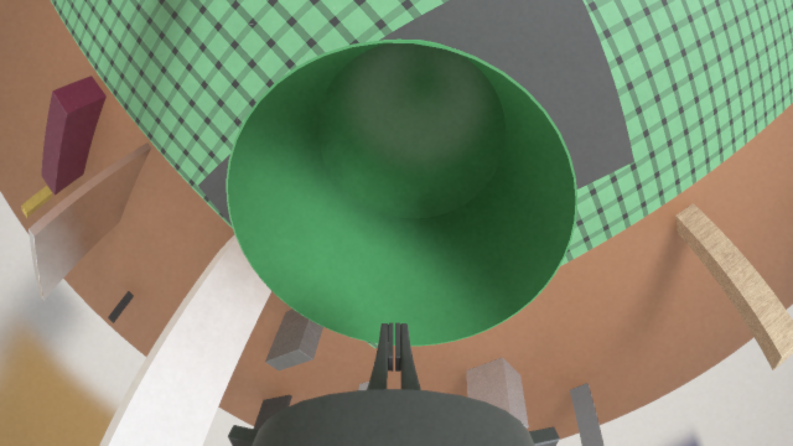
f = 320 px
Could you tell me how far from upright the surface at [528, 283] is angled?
0 degrees
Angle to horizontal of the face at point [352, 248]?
90 degrees
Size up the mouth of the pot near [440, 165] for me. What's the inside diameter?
206 millimeters
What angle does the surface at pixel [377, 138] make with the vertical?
90 degrees
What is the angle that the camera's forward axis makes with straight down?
34 degrees
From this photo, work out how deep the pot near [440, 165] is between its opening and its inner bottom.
179 millimeters
